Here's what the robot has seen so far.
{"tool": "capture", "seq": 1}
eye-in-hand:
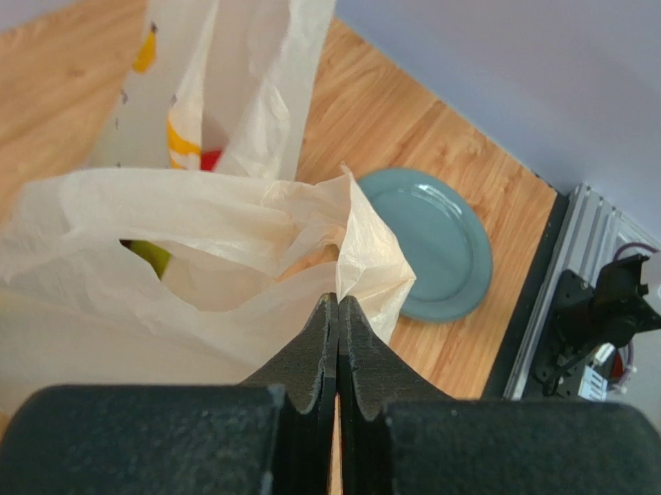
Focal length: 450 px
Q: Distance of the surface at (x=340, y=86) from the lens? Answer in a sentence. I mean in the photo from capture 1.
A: The estimated depth of the surface at (x=340, y=86) from the camera is 68cm.
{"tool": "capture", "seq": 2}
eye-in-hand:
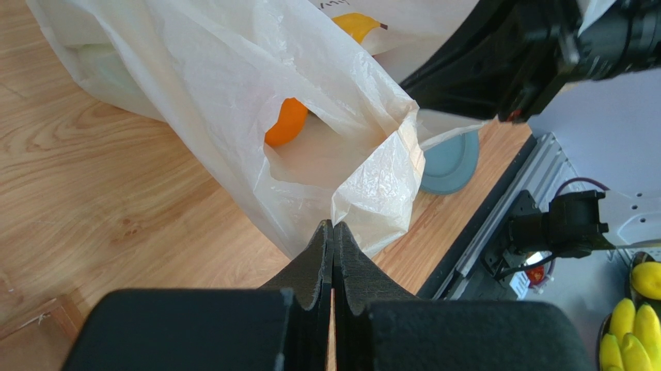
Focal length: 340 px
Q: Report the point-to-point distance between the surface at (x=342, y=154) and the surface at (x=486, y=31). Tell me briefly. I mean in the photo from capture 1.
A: Straight-line distance, the surface at (x=342, y=154) to the surface at (x=486, y=31): 32cm.
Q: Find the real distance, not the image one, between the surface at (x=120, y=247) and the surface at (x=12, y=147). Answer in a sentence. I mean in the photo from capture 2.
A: A string stretched from the surface at (x=120, y=247) to the surface at (x=12, y=147) would measure 11cm.
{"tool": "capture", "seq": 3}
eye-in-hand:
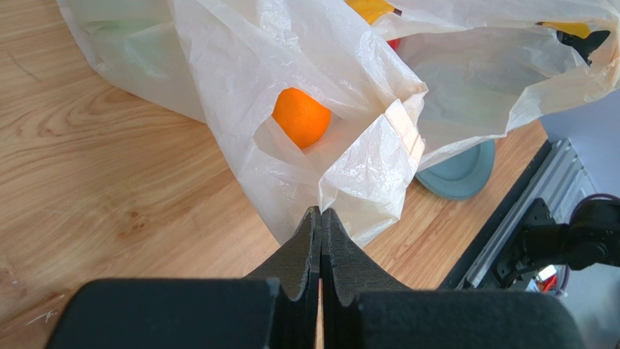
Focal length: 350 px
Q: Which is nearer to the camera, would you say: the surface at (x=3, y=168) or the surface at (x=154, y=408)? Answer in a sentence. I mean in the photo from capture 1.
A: The surface at (x=3, y=168) and the surface at (x=154, y=408) differ in depth, and the closer of them is the surface at (x=154, y=408).
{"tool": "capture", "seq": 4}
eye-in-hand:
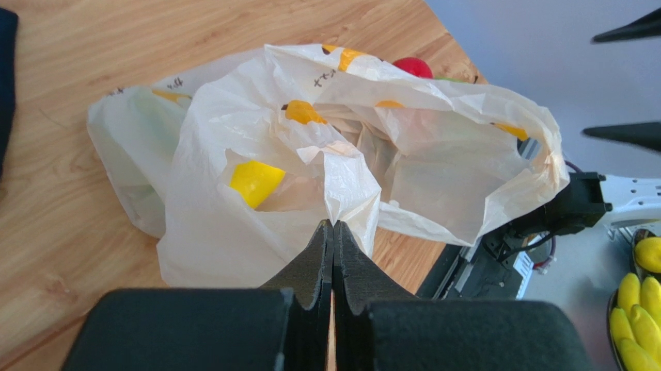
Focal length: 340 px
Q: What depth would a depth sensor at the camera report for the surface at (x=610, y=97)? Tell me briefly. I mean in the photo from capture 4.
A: The surface at (x=610, y=97) sits 68cm from the camera.
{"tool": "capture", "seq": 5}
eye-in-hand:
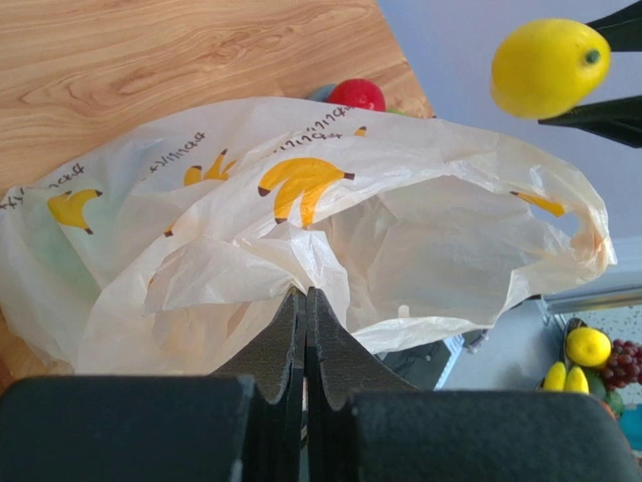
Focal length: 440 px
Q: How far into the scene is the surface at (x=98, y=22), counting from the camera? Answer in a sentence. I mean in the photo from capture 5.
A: Looking through the camera, the surface at (x=98, y=22) is about 41cm away.
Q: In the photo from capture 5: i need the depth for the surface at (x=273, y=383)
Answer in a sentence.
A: Along the camera's viewing axis, the surface at (x=273, y=383) is 7cm out.
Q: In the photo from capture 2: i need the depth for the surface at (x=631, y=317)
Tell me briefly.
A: The camera is separated from the surface at (x=631, y=317) by 60cm.
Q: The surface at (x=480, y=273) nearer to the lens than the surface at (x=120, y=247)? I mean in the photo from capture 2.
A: Nope.
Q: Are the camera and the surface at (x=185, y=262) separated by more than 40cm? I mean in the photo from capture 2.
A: Nope.
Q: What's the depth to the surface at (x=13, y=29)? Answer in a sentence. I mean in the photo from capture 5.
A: From where the picture was taken, the surface at (x=13, y=29) is about 36cm away.
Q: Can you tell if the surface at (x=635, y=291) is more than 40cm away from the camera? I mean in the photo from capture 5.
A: Yep.
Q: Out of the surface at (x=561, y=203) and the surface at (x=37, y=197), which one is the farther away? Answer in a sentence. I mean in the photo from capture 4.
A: Of the two, the surface at (x=561, y=203) and the surface at (x=37, y=197), the farther is the surface at (x=561, y=203).
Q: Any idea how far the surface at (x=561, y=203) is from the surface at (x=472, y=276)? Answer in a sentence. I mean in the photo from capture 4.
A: Between the surface at (x=561, y=203) and the surface at (x=472, y=276), the distance is 17cm.
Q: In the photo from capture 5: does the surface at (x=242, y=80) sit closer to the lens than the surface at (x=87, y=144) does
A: Nope.
